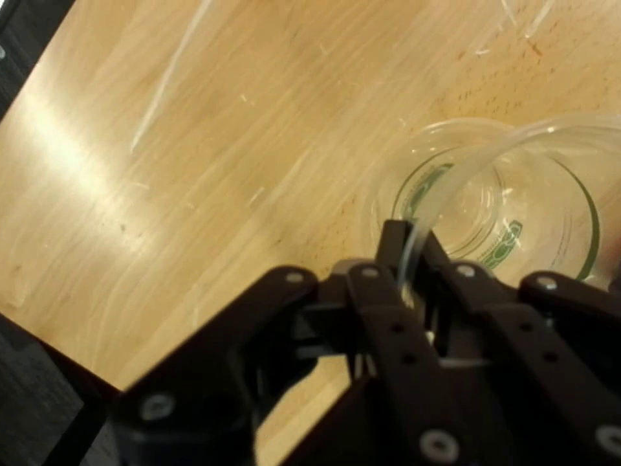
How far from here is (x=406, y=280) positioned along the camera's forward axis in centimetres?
13.4

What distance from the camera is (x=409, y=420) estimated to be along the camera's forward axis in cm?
6.9

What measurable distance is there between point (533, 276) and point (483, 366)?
0.132 feet

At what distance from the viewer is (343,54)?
0.912 ft

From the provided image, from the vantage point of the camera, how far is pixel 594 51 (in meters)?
0.268

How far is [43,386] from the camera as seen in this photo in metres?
1.091

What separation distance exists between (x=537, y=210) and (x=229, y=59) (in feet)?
0.676

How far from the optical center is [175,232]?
314 mm

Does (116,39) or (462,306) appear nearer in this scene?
(462,306)

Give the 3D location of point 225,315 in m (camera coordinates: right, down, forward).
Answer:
(-0.019, 0.019, 0.110)

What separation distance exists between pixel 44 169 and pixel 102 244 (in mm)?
59

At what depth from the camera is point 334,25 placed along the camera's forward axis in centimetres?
27.4

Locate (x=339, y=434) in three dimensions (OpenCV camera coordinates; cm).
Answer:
(0.5, 3.3, 7.8)

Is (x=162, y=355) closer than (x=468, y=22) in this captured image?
No

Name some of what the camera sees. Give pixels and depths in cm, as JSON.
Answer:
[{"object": "held cup", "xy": [588, 213], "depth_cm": 28.5}, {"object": "standing cup", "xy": [430, 133], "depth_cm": 28.4}]

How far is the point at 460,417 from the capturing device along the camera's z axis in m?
0.070

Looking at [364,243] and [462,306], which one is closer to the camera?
[462,306]

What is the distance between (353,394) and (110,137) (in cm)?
26.7
